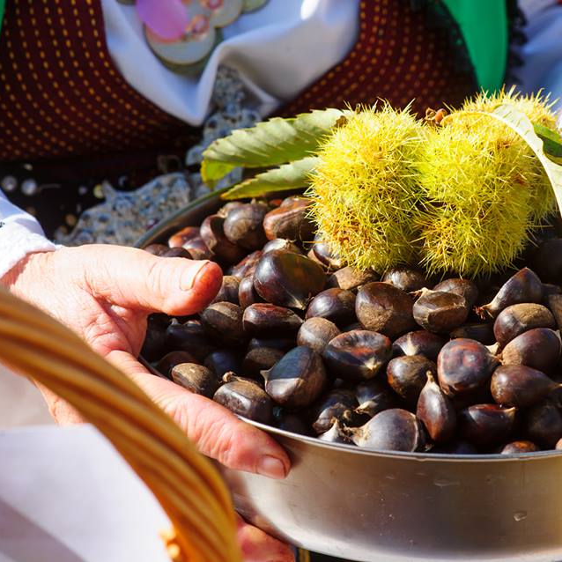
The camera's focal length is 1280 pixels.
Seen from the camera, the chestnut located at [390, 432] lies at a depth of 22.4 in.
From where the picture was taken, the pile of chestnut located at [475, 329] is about 24.6 in away.
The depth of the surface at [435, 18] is 33.5 in.
